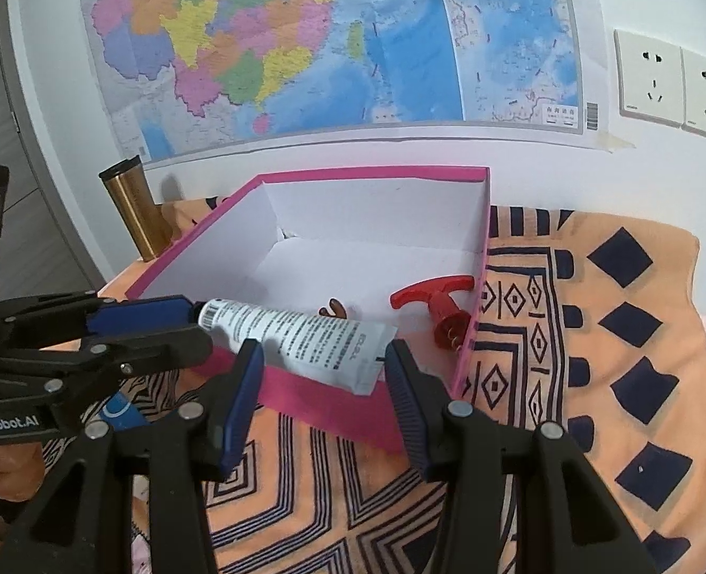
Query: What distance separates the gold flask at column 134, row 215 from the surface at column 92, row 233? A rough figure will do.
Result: 99 cm
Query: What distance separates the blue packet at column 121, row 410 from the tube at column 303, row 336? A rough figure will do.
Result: 25 cm
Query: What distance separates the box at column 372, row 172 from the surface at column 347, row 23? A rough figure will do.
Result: 18 cm
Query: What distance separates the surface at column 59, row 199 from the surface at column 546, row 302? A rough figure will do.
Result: 163 cm
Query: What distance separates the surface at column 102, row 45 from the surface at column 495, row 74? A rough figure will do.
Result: 78 cm
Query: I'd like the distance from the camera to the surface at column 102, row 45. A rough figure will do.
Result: 40 cm
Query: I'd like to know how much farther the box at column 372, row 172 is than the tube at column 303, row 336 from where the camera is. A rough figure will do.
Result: 21 cm
